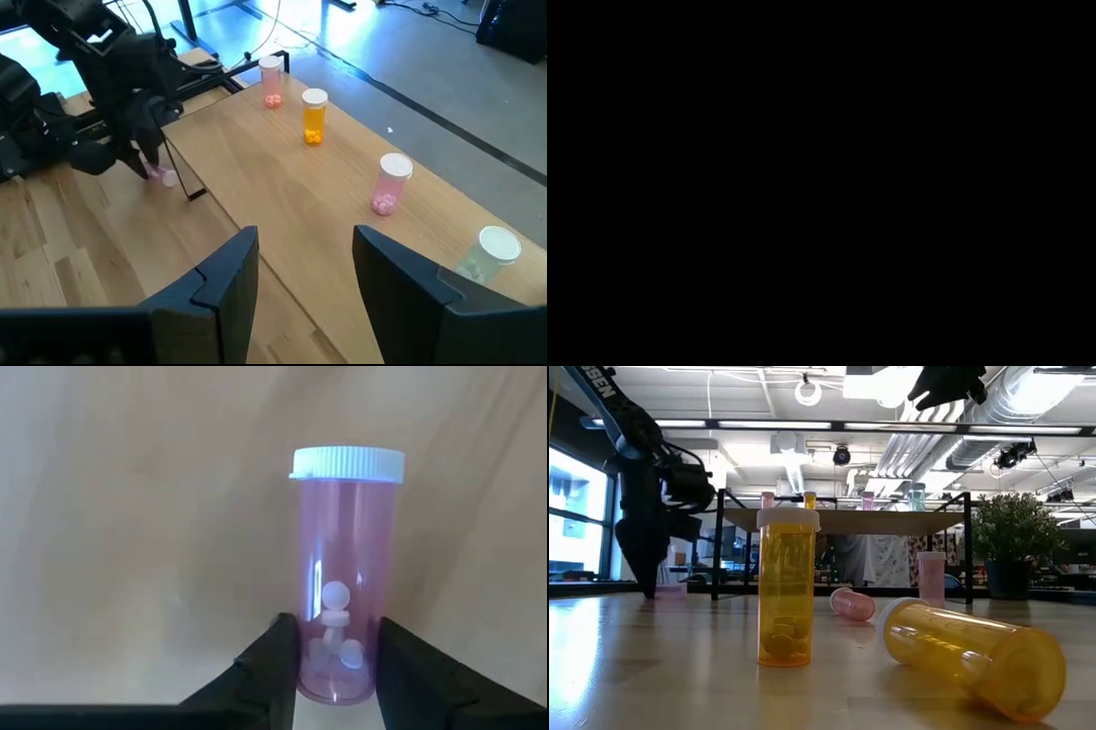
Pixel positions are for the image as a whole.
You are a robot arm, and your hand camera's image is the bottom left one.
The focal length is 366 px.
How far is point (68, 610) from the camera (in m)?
0.110
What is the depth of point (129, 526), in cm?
10.7
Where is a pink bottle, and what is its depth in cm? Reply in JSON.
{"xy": [341, 574], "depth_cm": 9.3}
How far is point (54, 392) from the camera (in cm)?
9.7
